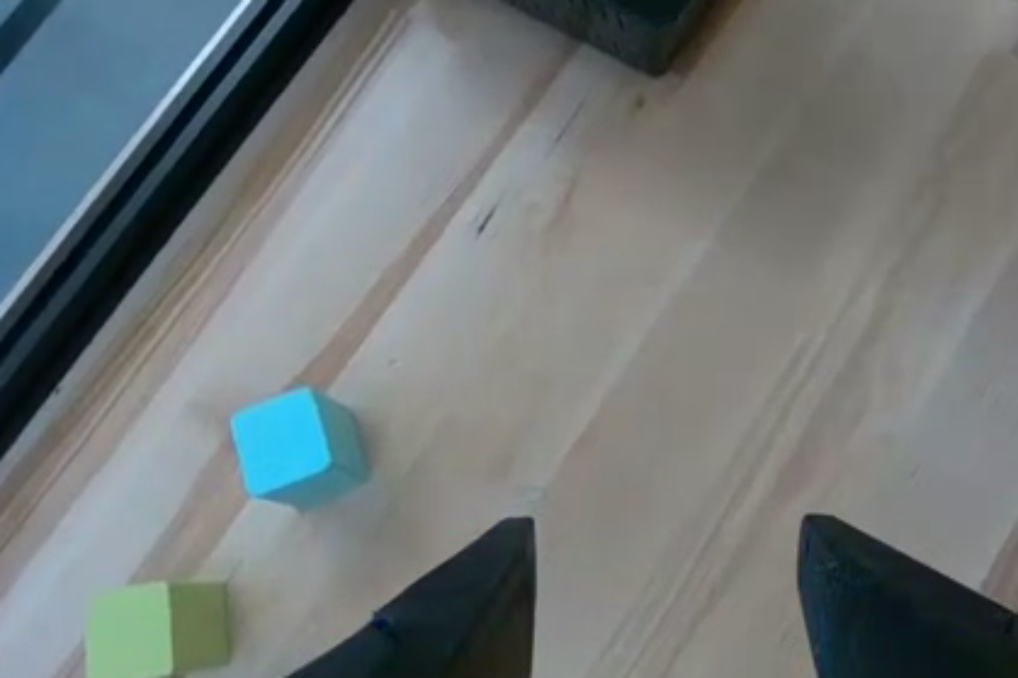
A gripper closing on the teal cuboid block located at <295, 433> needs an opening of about 4 cm.
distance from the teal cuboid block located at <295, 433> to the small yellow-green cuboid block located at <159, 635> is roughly 8 cm
